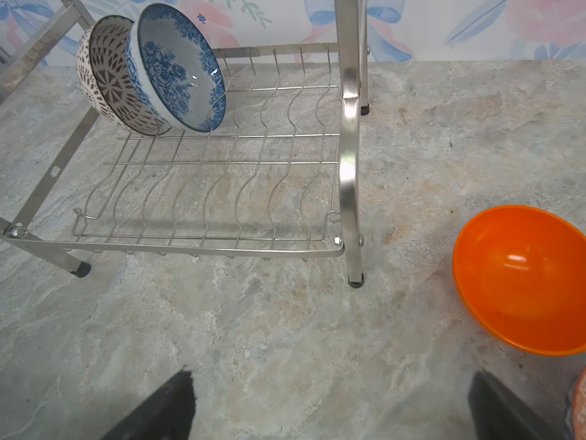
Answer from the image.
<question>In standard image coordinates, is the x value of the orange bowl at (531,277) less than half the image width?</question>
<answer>No</answer>
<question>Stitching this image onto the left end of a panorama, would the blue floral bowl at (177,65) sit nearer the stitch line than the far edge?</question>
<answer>No</answer>
